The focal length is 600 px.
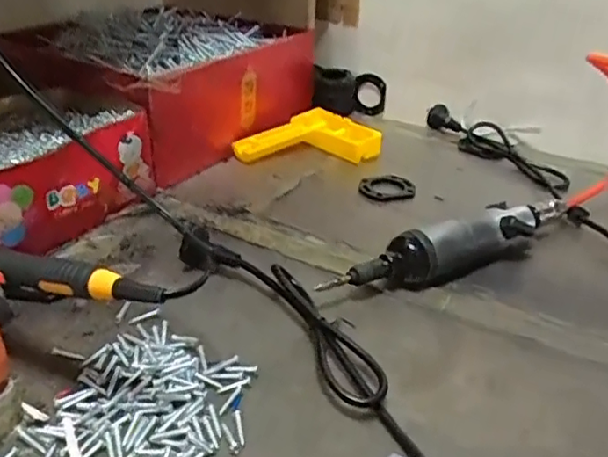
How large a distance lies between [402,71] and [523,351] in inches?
23.04

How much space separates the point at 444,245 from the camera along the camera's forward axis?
18.48 inches

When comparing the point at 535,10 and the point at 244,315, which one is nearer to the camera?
the point at 244,315

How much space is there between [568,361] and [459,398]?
85mm

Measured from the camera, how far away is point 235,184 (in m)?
0.624

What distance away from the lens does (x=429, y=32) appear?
75.4 centimetres

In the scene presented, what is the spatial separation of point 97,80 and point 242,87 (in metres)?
0.160

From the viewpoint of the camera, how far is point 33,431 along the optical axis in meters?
0.335

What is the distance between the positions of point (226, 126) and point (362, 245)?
0.250 meters

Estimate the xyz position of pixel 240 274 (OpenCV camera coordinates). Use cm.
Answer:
(-4.9, 3.6, 46.5)

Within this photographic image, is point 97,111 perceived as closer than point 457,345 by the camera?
No

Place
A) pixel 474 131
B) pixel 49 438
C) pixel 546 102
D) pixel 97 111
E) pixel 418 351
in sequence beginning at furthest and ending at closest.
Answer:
pixel 546 102, pixel 474 131, pixel 97 111, pixel 418 351, pixel 49 438

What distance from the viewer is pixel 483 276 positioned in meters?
0.484

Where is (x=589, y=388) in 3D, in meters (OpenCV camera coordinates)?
(0.180, 0.101, 0.380)

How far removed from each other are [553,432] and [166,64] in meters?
0.513

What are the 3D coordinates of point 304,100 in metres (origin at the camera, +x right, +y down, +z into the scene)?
(0.001, -0.176, 0.829)

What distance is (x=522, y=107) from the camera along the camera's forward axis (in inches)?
34.70

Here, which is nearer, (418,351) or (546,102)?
(418,351)

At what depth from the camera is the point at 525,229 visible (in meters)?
0.495

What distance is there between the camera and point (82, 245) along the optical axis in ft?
1.672

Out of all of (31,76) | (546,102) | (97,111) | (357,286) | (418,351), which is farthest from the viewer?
(546,102)

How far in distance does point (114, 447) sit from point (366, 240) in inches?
11.26

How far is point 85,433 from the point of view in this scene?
33.3cm
